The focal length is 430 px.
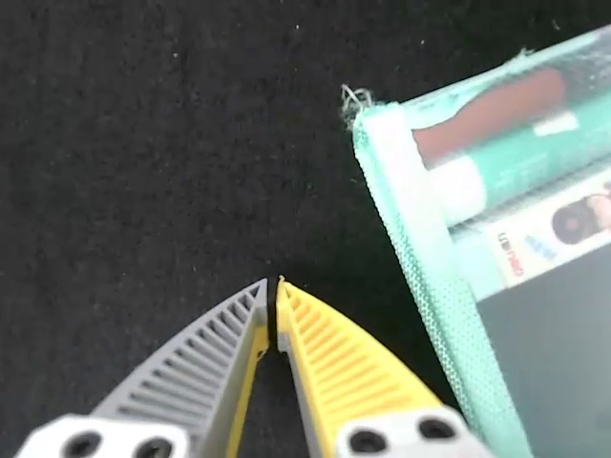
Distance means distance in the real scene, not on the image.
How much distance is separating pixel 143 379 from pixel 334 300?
0.232 ft

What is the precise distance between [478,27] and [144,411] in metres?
0.151

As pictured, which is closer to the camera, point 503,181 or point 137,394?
point 137,394

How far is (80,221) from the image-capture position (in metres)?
0.146

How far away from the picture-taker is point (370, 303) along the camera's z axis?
0.145 m

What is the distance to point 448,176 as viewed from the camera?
13.9 centimetres

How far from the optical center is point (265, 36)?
148mm

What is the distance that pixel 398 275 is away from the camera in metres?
0.145

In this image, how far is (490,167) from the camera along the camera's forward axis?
0.139m

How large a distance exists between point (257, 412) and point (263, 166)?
8.2 cm

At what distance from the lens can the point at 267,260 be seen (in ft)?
0.477

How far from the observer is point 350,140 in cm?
14.7

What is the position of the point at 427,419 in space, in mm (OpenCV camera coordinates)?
(23, 34, 77)

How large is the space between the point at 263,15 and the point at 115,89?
0.056 m

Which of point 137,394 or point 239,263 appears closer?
point 137,394

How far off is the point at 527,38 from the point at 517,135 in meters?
0.035

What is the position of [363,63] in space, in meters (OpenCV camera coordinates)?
(0.023, -0.055, 0.148)

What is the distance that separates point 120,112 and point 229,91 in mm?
38

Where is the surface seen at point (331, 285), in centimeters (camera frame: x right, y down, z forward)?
(1.2, 2.1, 14.5)

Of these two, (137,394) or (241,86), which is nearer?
(137,394)

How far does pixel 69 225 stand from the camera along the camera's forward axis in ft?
0.480
